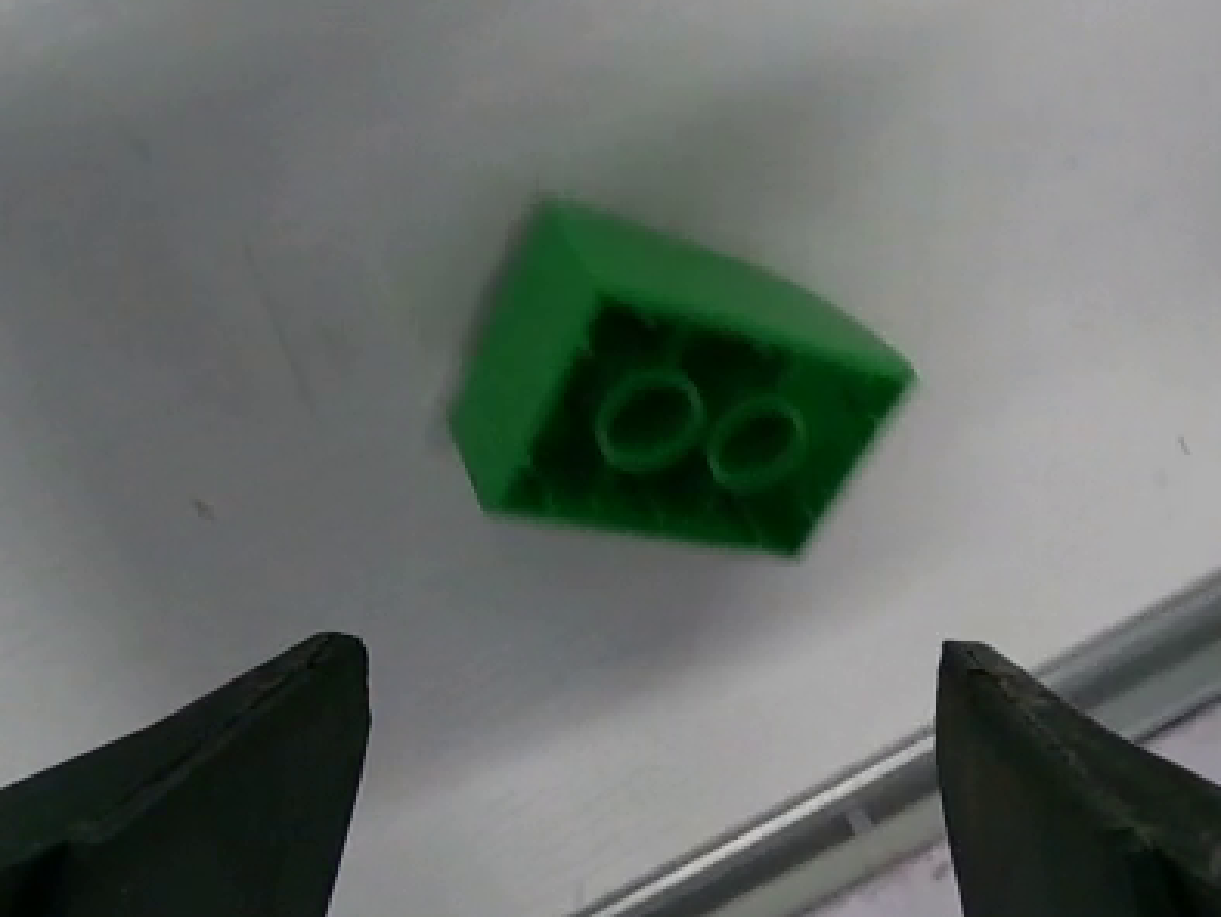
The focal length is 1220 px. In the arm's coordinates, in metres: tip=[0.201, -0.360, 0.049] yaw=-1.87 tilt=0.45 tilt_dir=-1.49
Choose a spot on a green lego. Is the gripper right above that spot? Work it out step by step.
Green lego: pixel (661, 391)
Going straight down, the gripper lands at: (553, 497)
Gap right in the picture: about 0.009 m
Gap up in the picture: about 0.029 m
Picture right, in the arm's axes = (cos(yaw), sin(yaw)) = (cos(-1.87), sin(-1.87)) = (-0.295, -0.956)
Picture up, in the arm's axes = (-sin(yaw), cos(yaw)) = (0.956, -0.295)
Move = gap right * picture right + gap up * picture up = 0.009 * (-0.295, -0.956) + 0.029 * (0.956, -0.295) = (0.025, -0.017) m
Target = tip + move = (0.201, -0.360) + (0.025, -0.017) = (0.226, -0.377) m
Length of the move = sqrt(0.025^2 + (-0.017)^2) = 0.030 m
Lined up (within 0.02 m)? 0.030 >= 0.02, so no
